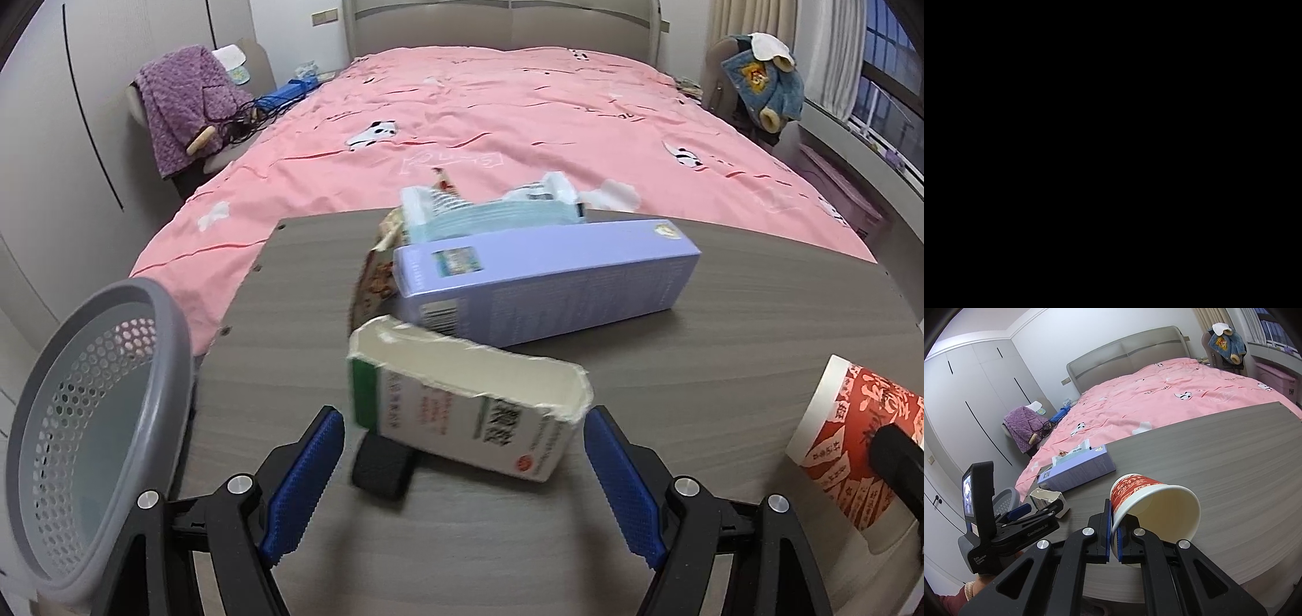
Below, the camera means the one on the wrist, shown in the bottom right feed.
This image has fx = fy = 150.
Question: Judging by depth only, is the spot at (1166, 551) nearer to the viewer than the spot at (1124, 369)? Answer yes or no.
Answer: yes

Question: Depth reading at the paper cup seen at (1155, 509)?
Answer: It's roughly 14.0 cm from the lens.

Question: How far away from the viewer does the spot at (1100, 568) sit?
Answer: 14.7 cm or so.

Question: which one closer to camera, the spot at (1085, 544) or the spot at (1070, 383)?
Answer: The spot at (1085, 544) is closer to the camera.

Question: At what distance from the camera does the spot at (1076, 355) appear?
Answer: Somewhere near 177.9 cm.

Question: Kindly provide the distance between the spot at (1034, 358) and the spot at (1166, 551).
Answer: Just about 299.4 cm.

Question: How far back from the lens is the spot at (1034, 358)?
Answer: Depth: 177.5 cm.

